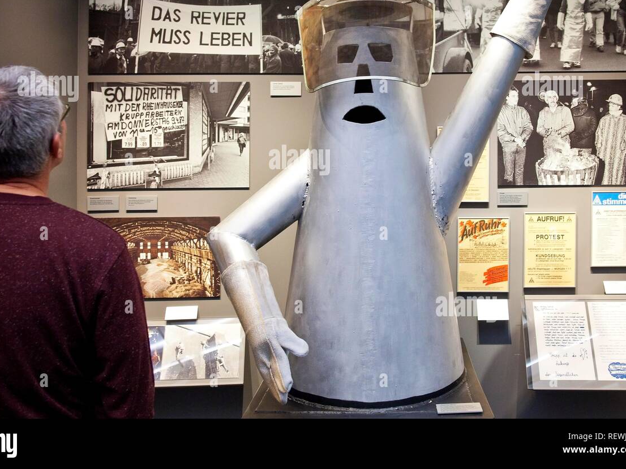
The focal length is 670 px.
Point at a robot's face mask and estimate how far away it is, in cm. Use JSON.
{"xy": [366, 38], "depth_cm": 197.6}
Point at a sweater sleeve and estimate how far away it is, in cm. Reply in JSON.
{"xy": [123, 345], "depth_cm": 140.4}
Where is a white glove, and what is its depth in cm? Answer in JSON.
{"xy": [262, 324], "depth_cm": 174.5}
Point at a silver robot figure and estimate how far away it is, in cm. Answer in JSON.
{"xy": [373, 196], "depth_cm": 189.2}
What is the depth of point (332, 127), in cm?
195.5
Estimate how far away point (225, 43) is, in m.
2.166
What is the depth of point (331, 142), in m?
1.948
